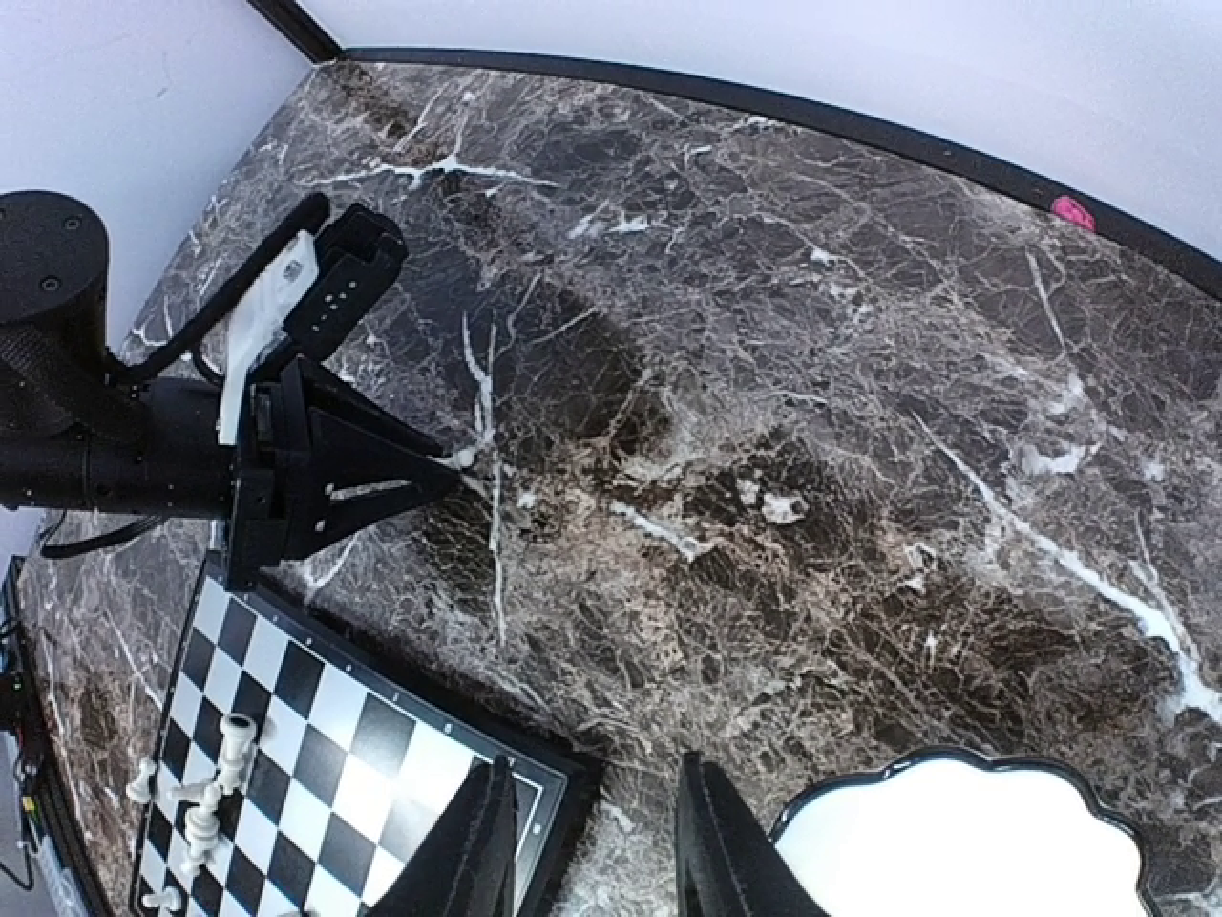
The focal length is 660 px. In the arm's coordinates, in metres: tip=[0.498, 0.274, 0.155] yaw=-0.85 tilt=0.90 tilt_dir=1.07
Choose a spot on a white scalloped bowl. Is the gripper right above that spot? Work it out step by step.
White scalloped bowl: at (944, 835)
Where the gripper would land: (756, 739)
Gap right in the image ≈ 0.062 m
Gap up in the image ≈ -0.034 m
Image right, in the arm's axes = (cos(yaw), sin(yaw)) = (cos(-0.85), sin(-0.85)) = (0.660, -0.751)
Image up, in the arm's axes = (-sin(yaw), cos(yaw)) = (0.751, 0.660)
Move = gap right × image right + gap up × image up = 0.062 × (0.660, -0.751) + (-0.034) × (0.751, 0.660) = (0.015, -0.069) m
Goal = tip + move = (0.498, 0.274) + (0.015, -0.069) = (0.513, 0.205) m
Distance to move = √(0.015² + (-0.069)²) = 0.071 m
Lined up (within 0.02 m)? 0.071 ≥ 0.02, so no
